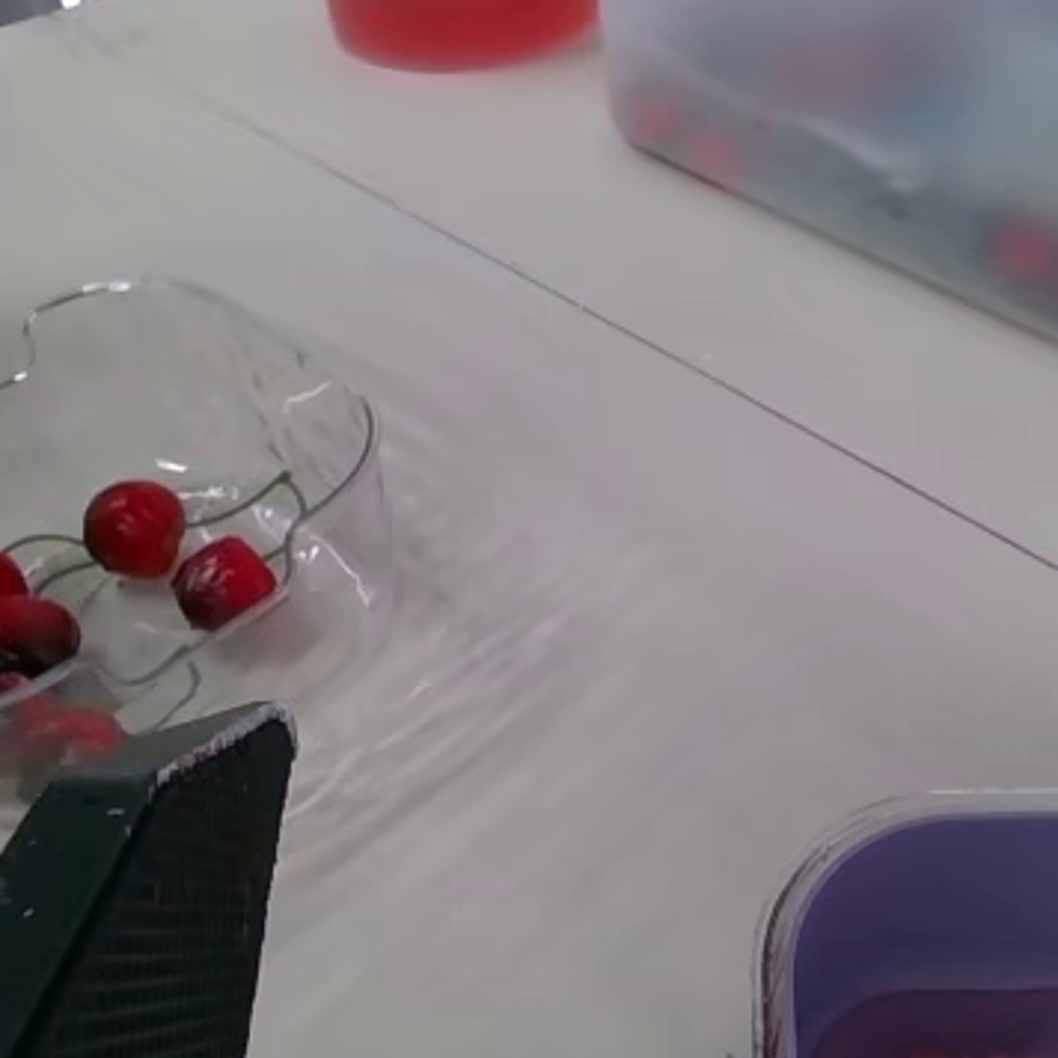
grip width for the cherry at (138, 518): 30 millimetres
